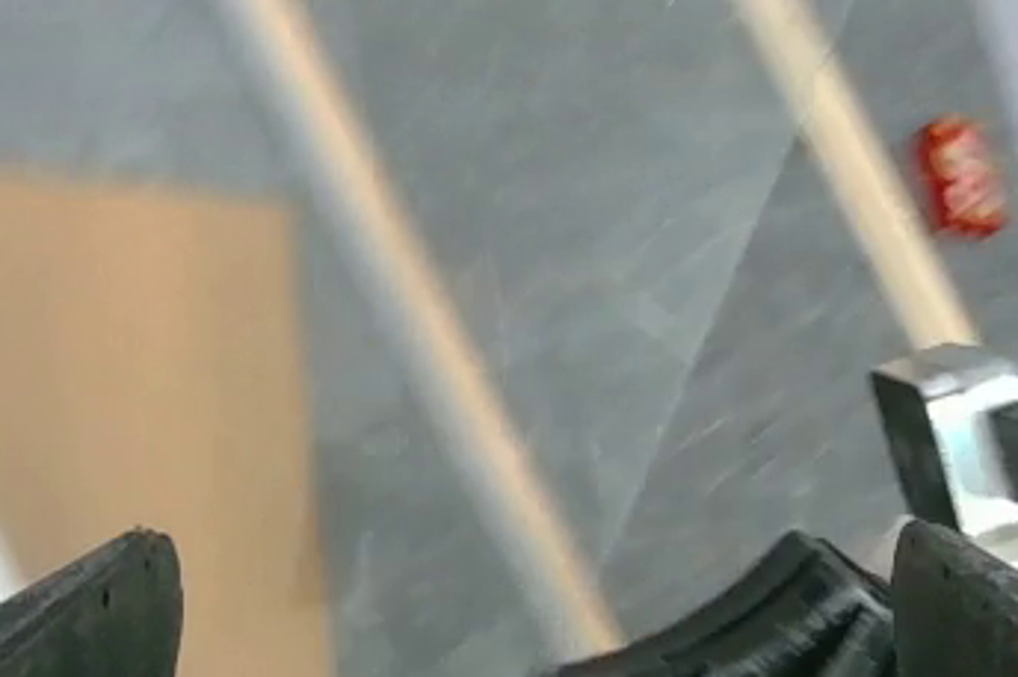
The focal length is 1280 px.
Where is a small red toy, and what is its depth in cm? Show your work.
Pixel: (957, 161)
Endpoints: (948, 120), (975, 238)
Span in the image = √((975 − 948)² + (238 − 120)²) = 121 px
Real span ≈ 7.4 cm
Distance from the camera = focal length × real span / span in the image = 1280 × 7.4 / 121 = 78.3 cm
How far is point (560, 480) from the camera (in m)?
0.55
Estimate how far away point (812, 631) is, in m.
0.28
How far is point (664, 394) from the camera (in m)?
0.60
